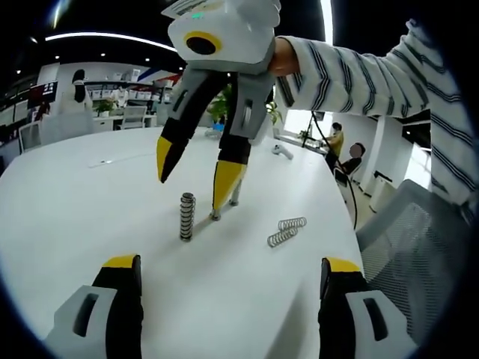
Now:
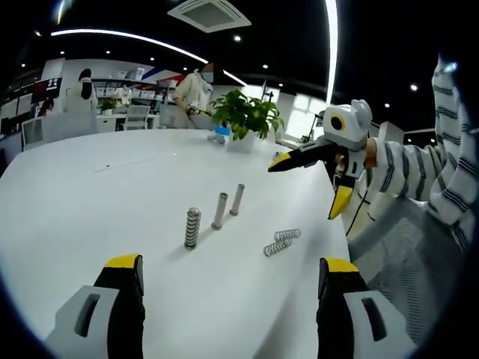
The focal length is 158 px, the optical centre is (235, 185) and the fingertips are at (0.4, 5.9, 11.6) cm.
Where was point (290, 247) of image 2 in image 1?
[296, 237]
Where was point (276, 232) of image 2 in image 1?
[280, 221]
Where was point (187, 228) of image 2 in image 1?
[181, 217]
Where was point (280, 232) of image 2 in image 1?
[284, 220]
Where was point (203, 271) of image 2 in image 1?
[200, 264]
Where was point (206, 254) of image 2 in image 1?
[204, 246]
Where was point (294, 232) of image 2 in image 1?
[299, 220]
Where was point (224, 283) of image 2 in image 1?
[225, 278]
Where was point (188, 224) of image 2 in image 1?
[182, 211]
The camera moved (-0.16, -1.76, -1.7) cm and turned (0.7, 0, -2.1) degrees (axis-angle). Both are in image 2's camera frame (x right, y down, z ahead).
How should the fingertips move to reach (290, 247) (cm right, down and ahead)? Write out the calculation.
Same point in image 1: (296, 237)
Lens distortion: small
Without the rotation = (296, 237) rotated by (-0.7, 0, 2.1) degrees = (294, 241)
Parallax in y = 241 - 247 = -6 px, too small to triangulate
Depth: about 23.2 cm
Right of the camera: about 8.8 cm
Down from the camera: about 10.0 cm
From the fingertips = (right, down, depth) - fingertips = (8.8, 10.0, 23.2) - (0.4, 5.9, 11.6) = (8.4, 4.1, 11.6) cm
Between the fingers? no
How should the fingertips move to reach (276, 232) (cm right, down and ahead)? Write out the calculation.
Same point in image 1: (280, 221)
Lens distortion: small
Without the rotation = (280, 221) rotated by (-0.7, 0, 2.1) degrees = (279, 225)
Parallax in y = 225 - 232 = -7 px, too small to triangulate
Depth: about 24.9 cm
Right of the camera: about 6.8 cm
Down from the camera: about 7.8 cm
From the fingertips = (right, down, depth) - fingertips = (6.8, 7.8, 24.9) - (0.4, 5.9, 11.6) = (6.4, 1.9, 13.3) cm
Between the fingers? no
